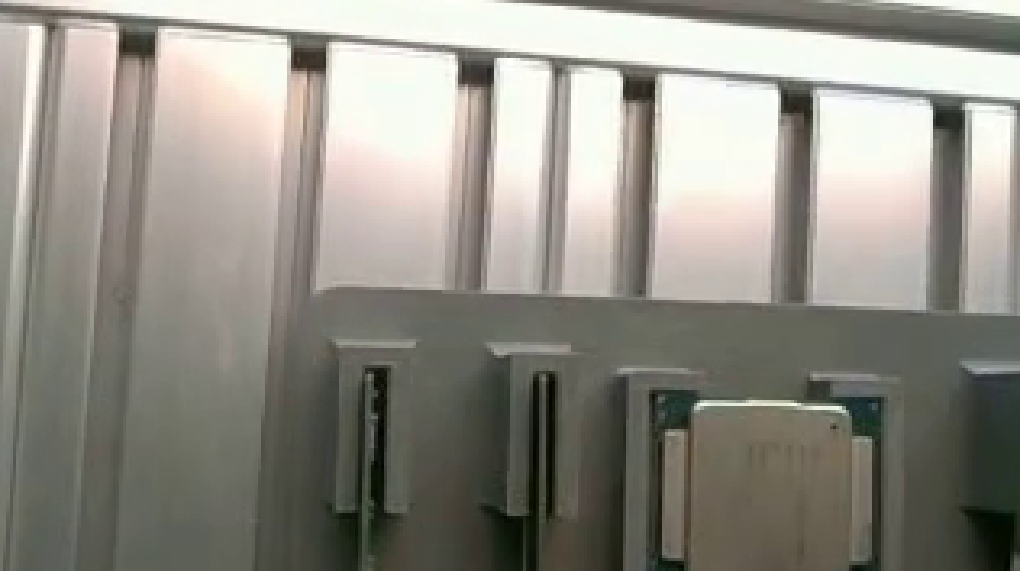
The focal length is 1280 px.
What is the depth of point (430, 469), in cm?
28.9
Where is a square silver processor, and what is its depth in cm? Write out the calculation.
Pixel: (773, 462)
Edge pixels: (690, 496), (851, 501)
Size in pixels = sqrt((851 - 690)^2 + (501 - 496)^2) = 161 px
True size: about 3.7 cm
Depth = focal length * true size / size in pixels = 1280 * 3.7 / 161 = 29.4 cm
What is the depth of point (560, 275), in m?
0.303
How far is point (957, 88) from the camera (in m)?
0.318
